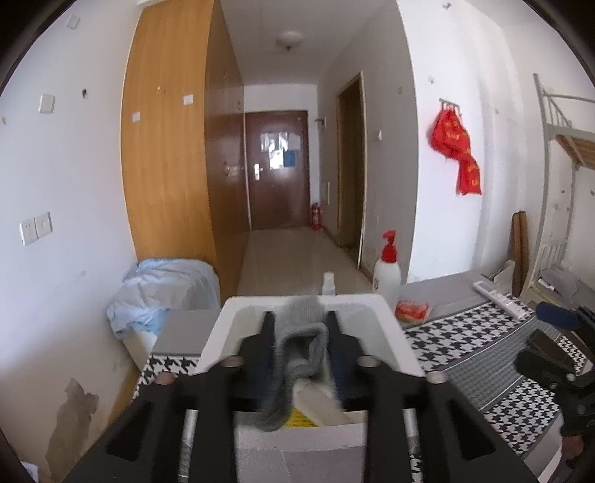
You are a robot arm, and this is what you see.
Prompt: Is the white foam box at (387, 331) in front of the grey sock at (303, 336), as seen from the camera?
Response: No.

Prompt: Which is more close to camera, the spot at (408, 232) or the spot at (273, 226)?
Response: The spot at (408, 232).

Prompt: How far does the spot at (486, 263) sit from the grey sock at (303, 336)?
Response: Roughly 7.5 feet.

Prompt: How far away from the viewer does the spot at (357, 348) sit?
Response: Roughly 0.3 feet.

Prompt: Depth of the spot at (302, 225) from the viewer?
Response: Roughly 12.9 feet.

Prompt: camera-to-spot at (351, 216) minus camera-to-spot at (486, 263)?
Response: Roughly 3.9 feet.

Prompt: What distance separates the white foam box at (387, 331) from the spot at (351, 216)?
Response: Roughly 8.9 feet.

